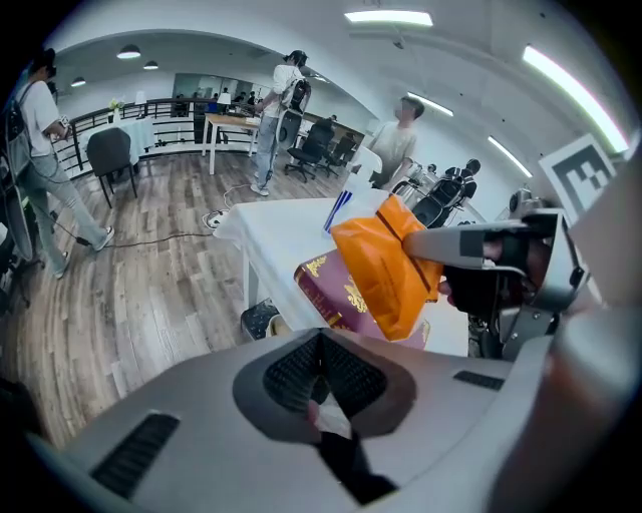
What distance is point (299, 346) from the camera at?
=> I'd estimate 7.8cm.
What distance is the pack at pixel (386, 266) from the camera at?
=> I'd estimate 13.3cm.
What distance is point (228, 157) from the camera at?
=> I'd estimate 219.5cm.
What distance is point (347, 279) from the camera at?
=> I'd estimate 27.5cm.
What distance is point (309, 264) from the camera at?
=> I'd estimate 26.4cm.
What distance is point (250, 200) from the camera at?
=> I'd estimate 161.1cm.
